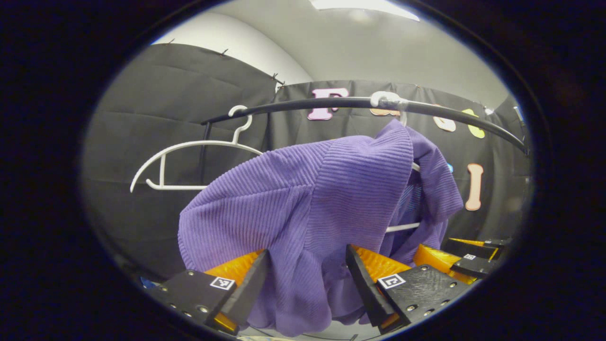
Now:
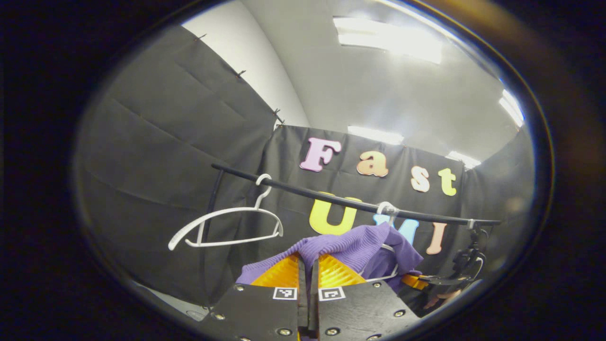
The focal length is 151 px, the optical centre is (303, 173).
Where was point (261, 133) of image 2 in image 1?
[262, 97]
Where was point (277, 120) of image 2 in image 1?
[277, 83]
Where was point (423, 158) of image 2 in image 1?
[440, 97]
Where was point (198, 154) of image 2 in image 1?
[199, 128]
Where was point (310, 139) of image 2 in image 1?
[314, 91]
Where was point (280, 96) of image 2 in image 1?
[276, 65]
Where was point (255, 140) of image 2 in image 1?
[257, 104]
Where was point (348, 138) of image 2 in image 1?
[354, 83]
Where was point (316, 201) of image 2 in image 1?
hidden
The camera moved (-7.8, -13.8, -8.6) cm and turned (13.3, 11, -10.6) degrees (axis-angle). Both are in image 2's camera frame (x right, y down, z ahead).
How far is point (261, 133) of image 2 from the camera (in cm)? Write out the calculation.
Match in image 1: (262, 97)
Lens distortion: too large to triangulate
Depth by eye ~ 126.4 cm
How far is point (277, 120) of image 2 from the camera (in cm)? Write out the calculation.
Match in image 1: (277, 83)
Lens distortion: too large to triangulate
Depth by eye ~ 153.6 cm
